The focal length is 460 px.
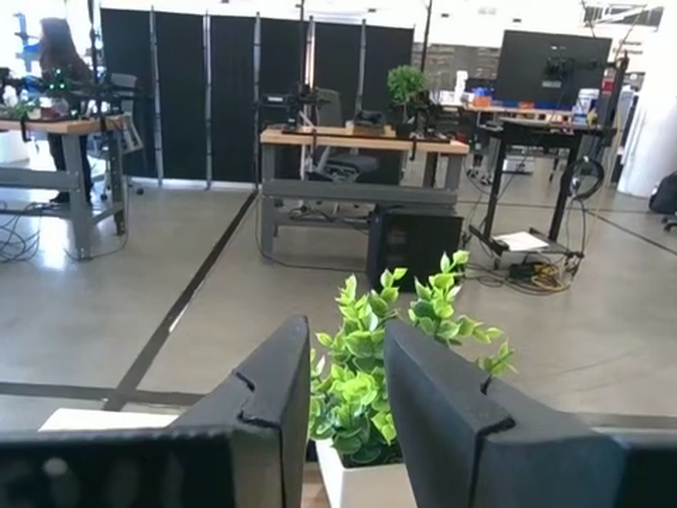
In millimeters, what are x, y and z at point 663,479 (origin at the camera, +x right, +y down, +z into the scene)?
(27, 18, 38)

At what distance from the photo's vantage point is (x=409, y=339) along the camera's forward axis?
0.094 meters

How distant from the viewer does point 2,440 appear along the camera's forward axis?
0.033 meters

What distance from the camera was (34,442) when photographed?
0.033 m

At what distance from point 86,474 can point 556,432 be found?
2.15 inches

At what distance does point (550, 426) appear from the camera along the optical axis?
0.063m

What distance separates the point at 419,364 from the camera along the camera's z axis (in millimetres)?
82

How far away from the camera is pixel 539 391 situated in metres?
1.728

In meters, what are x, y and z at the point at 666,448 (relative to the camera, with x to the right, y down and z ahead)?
(0.026, 0.016, 0.038)

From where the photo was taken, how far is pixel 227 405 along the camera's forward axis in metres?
0.065

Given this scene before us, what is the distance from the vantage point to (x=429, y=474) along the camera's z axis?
7.9 centimetres

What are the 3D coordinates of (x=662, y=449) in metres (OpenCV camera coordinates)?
(0.026, 0.016, 0.038)

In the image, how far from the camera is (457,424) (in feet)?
0.223
